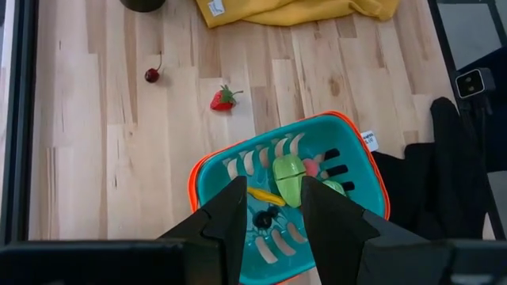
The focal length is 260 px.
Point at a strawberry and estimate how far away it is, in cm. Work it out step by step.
Pixel: (223, 103)
Edges: (215, 92), (234, 104)
Size in pixels = sqrt((234 - 215)**2 + (104 - 92)**2) = 22 px
True size ~ 3.2 cm
Distance from the camera = focal length * true size / size in pixels = 260 * 3.2 / 22 = 37.8 cm
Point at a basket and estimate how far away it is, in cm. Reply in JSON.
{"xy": [277, 252], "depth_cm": 35.3}
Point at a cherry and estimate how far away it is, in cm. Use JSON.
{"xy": [152, 75], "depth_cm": 39.2}
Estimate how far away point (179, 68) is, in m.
0.418
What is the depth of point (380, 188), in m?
0.333
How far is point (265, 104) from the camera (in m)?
0.431
